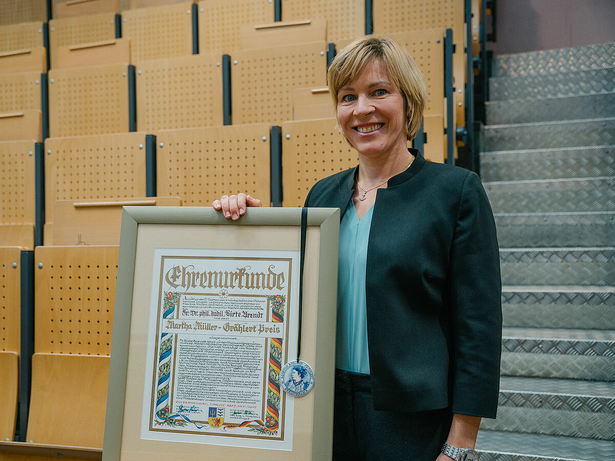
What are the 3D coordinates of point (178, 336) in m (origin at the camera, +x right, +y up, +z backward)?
(-0.23, -0.19, -0.94)

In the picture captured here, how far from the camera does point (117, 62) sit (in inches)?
151

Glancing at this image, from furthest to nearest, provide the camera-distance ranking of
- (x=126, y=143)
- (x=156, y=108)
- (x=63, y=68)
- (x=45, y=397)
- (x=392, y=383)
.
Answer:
(x=63, y=68) > (x=156, y=108) > (x=126, y=143) > (x=45, y=397) > (x=392, y=383)

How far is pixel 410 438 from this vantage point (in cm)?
90

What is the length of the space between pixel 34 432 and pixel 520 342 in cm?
192

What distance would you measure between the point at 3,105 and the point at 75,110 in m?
0.67

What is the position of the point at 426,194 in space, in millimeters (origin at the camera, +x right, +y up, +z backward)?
(212, 64, -929)

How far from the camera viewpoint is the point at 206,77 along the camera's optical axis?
3.20m

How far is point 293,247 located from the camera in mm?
925

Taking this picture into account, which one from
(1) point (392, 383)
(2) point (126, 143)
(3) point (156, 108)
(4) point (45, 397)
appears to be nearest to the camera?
(1) point (392, 383)

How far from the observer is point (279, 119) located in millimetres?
3012

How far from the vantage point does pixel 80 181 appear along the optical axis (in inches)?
110

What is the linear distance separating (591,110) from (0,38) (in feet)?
15.0

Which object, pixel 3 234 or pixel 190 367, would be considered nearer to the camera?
pixel 190 367

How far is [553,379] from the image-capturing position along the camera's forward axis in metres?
2.13

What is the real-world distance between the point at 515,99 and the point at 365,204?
3309 millimetres

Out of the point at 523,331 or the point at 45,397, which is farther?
the point at 523,331

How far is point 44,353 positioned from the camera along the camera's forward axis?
77.1 inches

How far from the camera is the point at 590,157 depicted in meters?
2.99

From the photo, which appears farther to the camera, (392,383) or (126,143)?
(126,143)

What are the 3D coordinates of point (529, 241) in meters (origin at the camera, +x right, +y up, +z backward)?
(1.16, -0.05, -2.74)

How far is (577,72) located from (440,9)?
1.10 metres

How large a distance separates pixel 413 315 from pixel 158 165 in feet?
6.87
